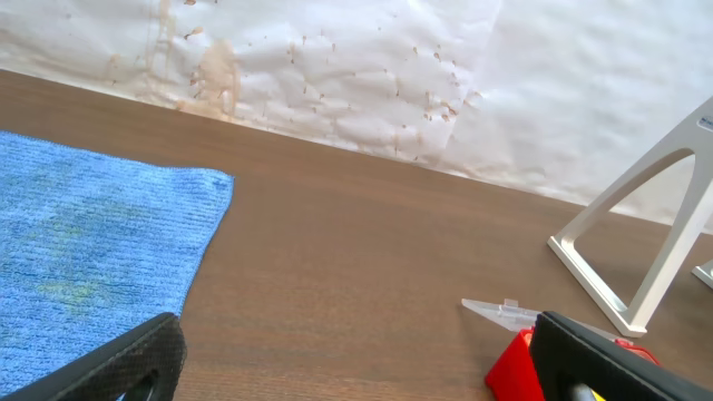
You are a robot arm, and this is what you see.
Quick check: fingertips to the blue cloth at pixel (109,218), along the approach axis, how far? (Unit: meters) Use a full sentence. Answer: The forward distance from the fingertips along the approach axis to the blue cloth at pixel (109,218) is 0.199 meters.
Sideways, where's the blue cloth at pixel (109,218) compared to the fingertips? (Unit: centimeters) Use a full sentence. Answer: Laterally, the blue cloth at pixel (109,218) lies away from the gripper tips by 23.1 centimeters to the left.
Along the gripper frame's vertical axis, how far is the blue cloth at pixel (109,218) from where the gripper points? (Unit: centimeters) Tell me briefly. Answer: The gripper should go 8.5 centimeters down.
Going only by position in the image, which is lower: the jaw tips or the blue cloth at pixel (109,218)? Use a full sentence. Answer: The jaw tips are lower in the image.
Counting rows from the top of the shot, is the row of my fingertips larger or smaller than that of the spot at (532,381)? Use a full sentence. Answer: The row number is smaller for the fingertips.
